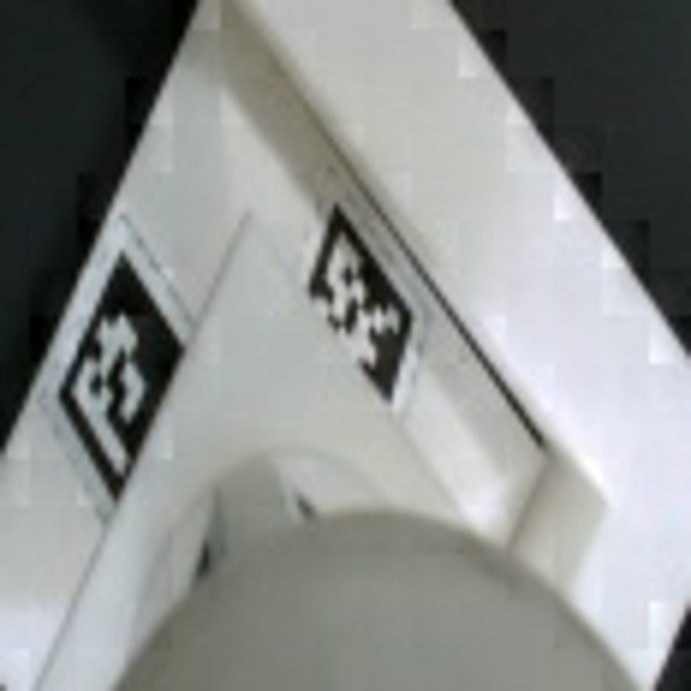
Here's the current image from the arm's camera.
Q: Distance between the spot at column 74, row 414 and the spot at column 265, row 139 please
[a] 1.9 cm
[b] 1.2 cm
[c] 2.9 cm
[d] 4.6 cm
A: d
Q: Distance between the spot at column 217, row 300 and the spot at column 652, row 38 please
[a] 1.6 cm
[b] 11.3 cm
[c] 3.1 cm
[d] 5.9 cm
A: b
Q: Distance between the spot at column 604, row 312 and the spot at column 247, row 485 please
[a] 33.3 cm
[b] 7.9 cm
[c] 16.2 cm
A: b
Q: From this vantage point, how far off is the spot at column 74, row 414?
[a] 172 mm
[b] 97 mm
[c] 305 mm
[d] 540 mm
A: a
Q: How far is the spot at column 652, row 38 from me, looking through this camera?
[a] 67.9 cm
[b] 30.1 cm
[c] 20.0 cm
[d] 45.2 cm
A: c
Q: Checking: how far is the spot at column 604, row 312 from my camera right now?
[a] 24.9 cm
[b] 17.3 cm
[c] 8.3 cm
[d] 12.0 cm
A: b
